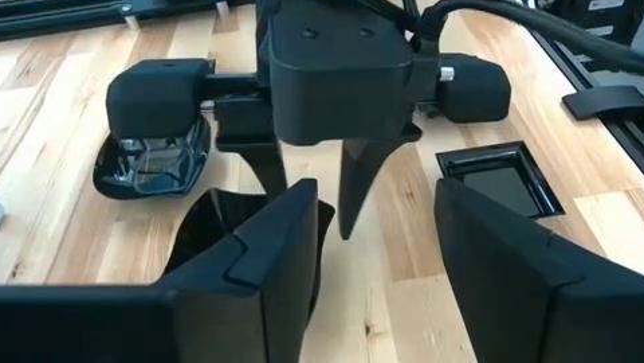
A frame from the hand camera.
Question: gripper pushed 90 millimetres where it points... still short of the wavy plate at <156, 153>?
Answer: yes

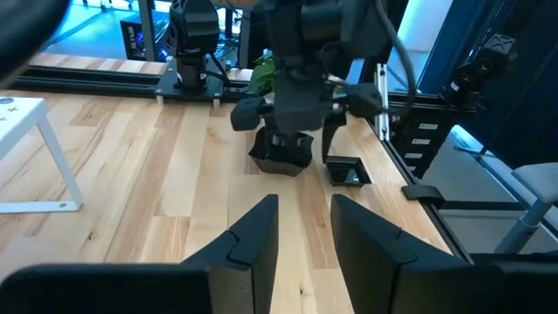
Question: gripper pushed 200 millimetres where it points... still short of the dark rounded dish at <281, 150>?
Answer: yes

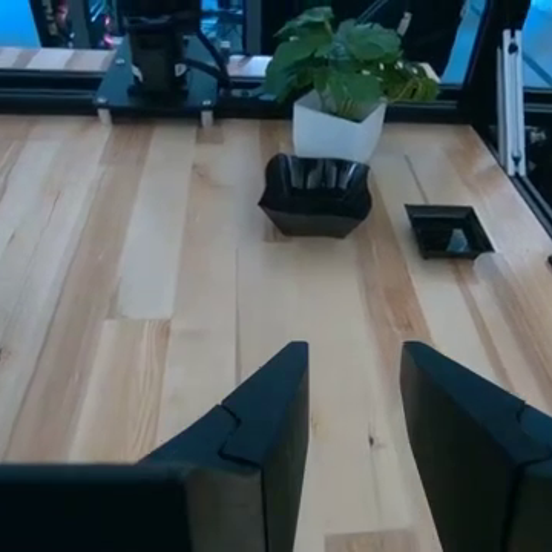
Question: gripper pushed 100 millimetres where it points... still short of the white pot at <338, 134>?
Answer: yes

